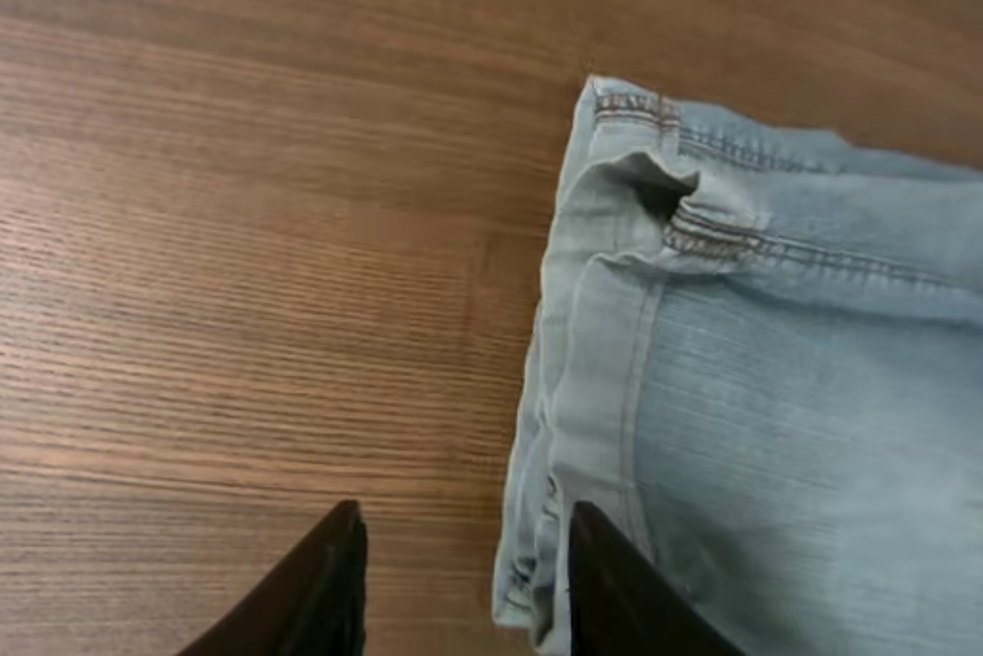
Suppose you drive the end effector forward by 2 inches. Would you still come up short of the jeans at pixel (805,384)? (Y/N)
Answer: Y
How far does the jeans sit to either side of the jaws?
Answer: 5.1 inches right
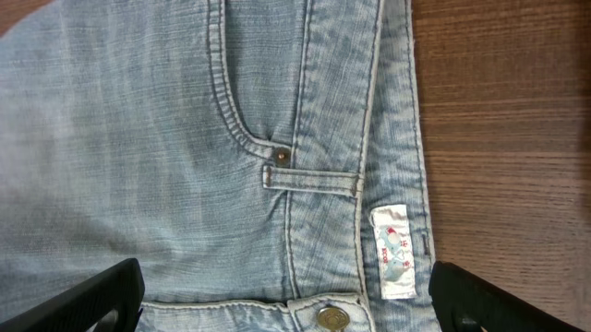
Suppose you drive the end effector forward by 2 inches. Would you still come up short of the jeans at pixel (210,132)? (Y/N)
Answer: Y
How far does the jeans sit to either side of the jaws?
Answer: 2.1 inches left
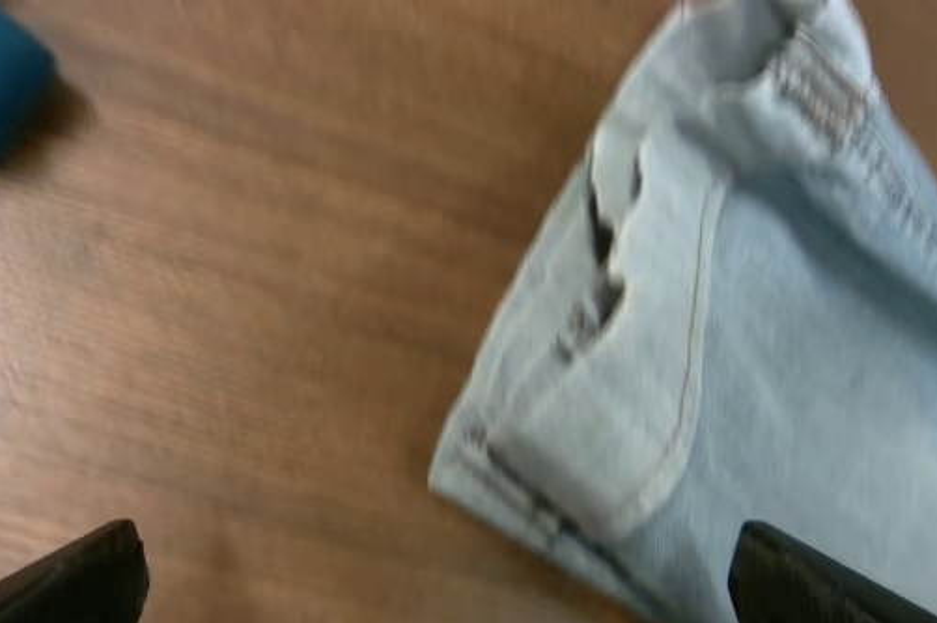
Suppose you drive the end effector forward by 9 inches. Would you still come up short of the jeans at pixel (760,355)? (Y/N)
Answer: N
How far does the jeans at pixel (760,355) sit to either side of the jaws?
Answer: 4.1 inches right
